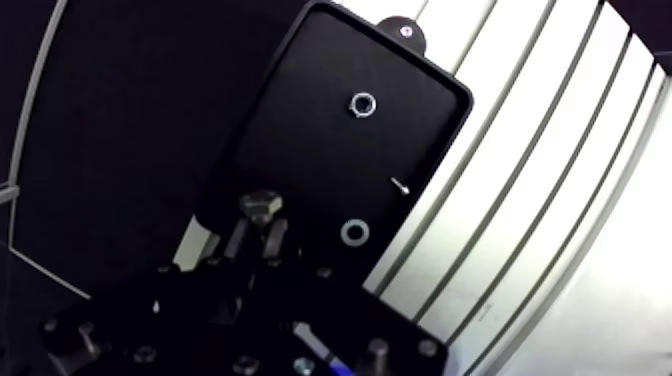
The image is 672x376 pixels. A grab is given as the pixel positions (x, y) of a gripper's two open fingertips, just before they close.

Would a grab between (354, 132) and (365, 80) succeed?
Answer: Yes

